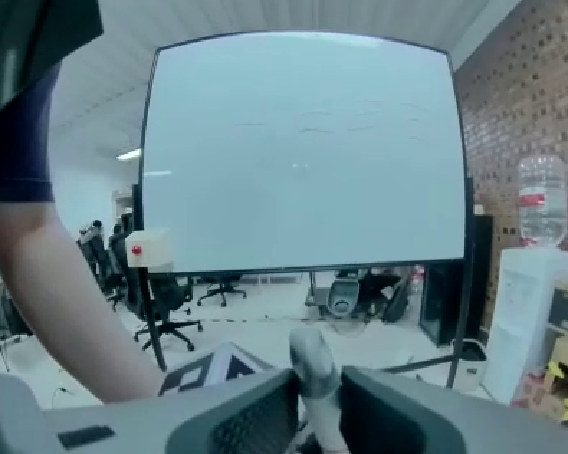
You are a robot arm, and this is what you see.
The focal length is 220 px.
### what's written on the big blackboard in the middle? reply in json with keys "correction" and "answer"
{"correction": "the board is white, not black", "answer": "no readable writing, just some faint marks"}

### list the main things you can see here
whiteboard, office chairs, water dispenser, someone's arm, gripper jaws, brick wall

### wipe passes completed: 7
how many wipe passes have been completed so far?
7 wipe passes have been completed.

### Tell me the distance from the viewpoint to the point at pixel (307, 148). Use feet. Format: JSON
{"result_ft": 2.3}

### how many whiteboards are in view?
there is one whiteboard.

